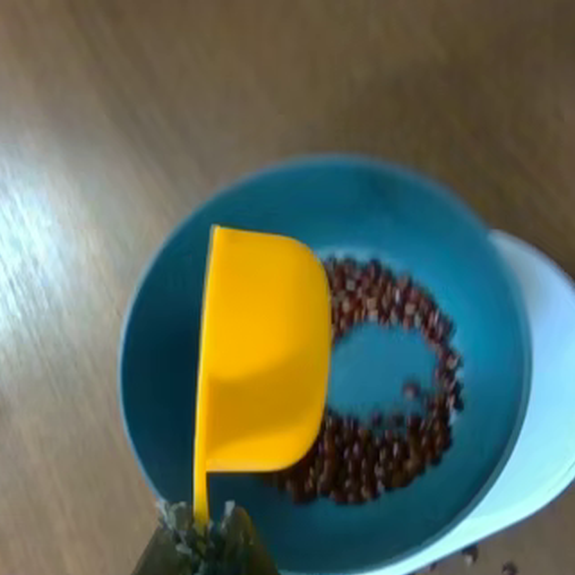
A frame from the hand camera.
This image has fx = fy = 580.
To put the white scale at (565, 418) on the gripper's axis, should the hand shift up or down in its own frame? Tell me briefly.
Move down.
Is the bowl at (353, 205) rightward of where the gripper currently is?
yes
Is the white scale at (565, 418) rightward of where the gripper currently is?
yes
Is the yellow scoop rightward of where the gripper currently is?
yes
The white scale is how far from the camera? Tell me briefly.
Depth: 246 mm.
